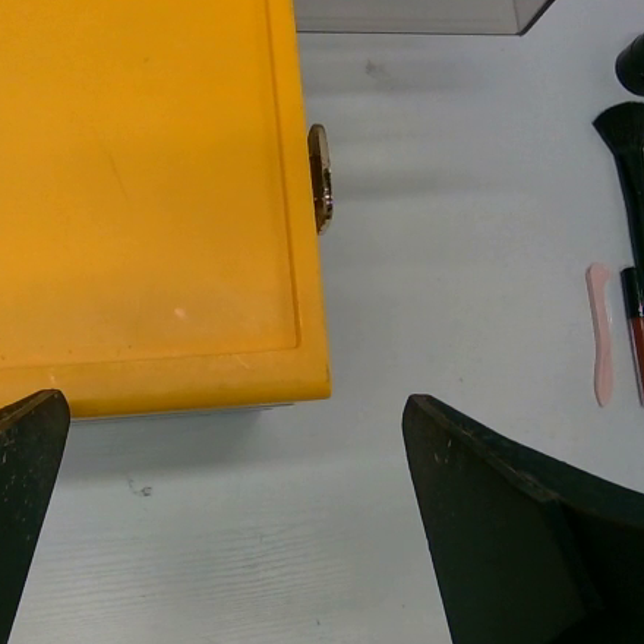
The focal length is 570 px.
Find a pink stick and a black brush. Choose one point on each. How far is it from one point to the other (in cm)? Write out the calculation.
Pink stick: at (599, 337), depth ≈ 41.9 cm
Black brush: at (635, 198), depth ≈ 43.0 cm
Offset across the image ≈ 11.2 cm
Depth offset = 43.0 − 41.9 = 1.1 cm
Distance = √(offset across the image² + depth offset²) = √(11.2² + 1.1²) = 11.3 cm
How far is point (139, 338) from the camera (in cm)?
16.4
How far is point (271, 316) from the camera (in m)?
0.167
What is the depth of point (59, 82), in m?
0.175
